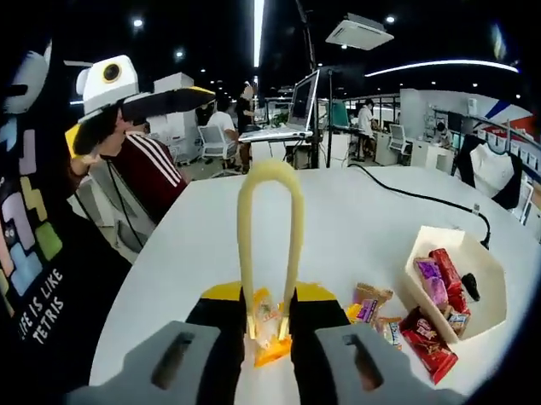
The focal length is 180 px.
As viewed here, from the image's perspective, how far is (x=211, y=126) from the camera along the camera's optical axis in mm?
2390

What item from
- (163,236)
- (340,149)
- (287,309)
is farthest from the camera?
(340,149)

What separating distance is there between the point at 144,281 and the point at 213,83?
6048 mm

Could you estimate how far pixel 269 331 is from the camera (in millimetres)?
118

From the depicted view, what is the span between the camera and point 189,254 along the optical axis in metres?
0.229

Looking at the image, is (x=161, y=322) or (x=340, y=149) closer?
(x=161, y=322)

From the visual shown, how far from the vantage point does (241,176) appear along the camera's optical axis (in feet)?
1.790

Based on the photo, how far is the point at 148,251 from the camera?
0.749 feet

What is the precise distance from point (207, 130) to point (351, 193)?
8.411 ft

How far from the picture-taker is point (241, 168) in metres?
2.953

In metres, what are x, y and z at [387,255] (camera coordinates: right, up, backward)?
(0.163, -0.074, -0.203)

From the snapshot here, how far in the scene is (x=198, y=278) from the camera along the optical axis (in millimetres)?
190

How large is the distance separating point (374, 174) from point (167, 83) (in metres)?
5.125

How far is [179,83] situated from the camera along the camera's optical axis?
341.0 cm

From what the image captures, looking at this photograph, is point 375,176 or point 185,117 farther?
point 185,117

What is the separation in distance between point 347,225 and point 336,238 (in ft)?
0.140

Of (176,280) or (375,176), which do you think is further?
(375,176)

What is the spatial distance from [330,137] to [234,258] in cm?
171.5

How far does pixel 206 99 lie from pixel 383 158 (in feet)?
13.706

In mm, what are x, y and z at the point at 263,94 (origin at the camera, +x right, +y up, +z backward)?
(-217, 3380, -4865)

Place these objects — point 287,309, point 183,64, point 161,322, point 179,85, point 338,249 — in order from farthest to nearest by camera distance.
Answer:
point 179,85, point 183,64, point 338,249, point 161,322, point 287,309

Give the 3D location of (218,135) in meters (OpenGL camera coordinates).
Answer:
(-0.761, 0.997, -2.445)

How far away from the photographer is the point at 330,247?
23.4 cm
